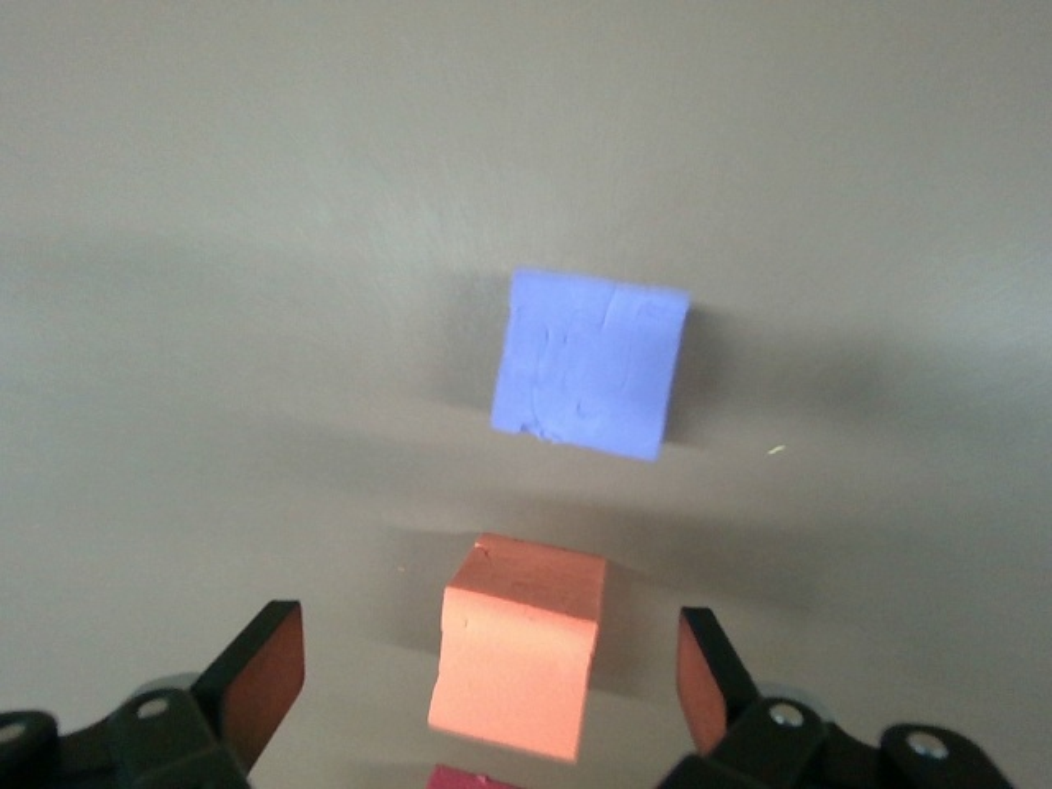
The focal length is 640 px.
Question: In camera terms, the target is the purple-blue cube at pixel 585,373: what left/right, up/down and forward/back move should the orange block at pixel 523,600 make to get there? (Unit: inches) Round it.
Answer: 1 inch to the right / 3 inches up / 1 inch back

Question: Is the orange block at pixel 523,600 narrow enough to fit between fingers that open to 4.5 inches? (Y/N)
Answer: Y

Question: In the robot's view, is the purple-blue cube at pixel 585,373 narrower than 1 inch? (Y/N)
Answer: N

